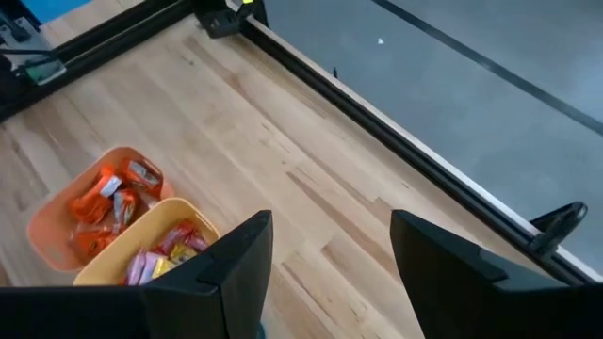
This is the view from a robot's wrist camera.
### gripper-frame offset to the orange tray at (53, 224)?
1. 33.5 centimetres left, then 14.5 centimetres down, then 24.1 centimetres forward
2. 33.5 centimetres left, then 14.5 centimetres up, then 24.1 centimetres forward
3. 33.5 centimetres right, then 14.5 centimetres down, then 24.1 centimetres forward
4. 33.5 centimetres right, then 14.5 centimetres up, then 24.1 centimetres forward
1

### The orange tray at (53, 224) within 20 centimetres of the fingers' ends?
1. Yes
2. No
2

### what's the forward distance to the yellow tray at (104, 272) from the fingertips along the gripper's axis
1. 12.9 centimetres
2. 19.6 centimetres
2

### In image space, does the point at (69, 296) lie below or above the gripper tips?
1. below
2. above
1

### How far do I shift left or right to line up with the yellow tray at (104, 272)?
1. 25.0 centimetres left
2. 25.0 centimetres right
1

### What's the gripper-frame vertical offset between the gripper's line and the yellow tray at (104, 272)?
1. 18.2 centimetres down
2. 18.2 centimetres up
1

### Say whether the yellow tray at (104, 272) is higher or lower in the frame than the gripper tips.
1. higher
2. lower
2

